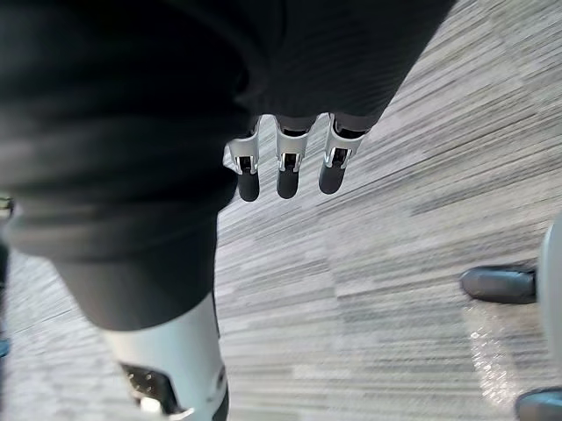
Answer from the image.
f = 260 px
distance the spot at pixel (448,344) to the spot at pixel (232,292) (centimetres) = 65.0
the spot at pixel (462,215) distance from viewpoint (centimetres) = 53.1
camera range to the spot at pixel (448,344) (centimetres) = 53.3
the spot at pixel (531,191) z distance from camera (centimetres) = 46.5
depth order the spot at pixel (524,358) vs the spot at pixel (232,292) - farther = spot at pixel (232,292)
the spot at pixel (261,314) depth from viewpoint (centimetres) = 85.4
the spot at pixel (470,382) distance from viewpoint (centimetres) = 50.6
